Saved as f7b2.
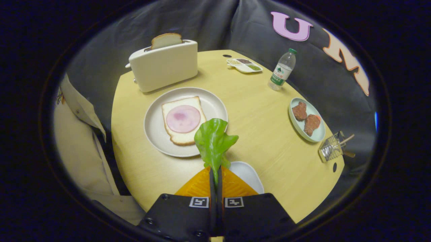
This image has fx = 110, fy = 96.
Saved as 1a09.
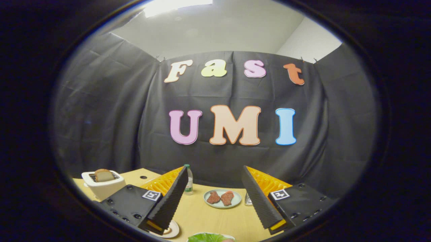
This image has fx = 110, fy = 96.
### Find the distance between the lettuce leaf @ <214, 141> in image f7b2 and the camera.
About 14.0 cm.

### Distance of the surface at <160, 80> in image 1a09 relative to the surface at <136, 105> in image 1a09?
About 38.0 cm.

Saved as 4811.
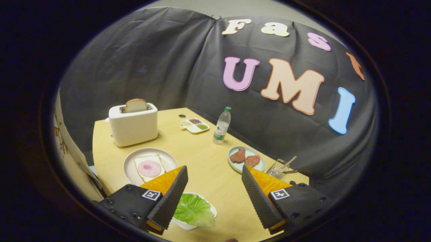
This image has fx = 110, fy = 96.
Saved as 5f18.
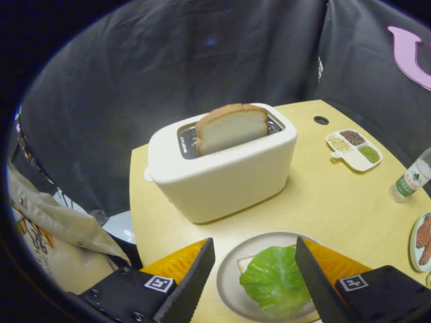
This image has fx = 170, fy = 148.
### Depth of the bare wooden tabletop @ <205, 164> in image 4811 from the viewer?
About 43.9 cm.

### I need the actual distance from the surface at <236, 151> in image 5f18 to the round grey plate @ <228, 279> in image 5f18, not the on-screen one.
About 22.0 cm.

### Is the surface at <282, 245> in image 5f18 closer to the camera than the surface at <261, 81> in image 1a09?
Yes.

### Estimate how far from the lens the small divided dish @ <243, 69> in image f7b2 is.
About 42.6 cm.

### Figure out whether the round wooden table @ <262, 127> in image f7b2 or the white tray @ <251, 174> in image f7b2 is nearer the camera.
The white tray.

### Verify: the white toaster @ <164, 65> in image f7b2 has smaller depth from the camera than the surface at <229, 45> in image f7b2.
Yes.

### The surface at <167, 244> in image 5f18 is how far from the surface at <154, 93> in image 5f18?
About 64.2 cm.

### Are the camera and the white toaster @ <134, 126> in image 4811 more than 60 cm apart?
No.

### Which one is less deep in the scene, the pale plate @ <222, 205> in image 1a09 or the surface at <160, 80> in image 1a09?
The pale plate @ <222, 205> in image 1a09.

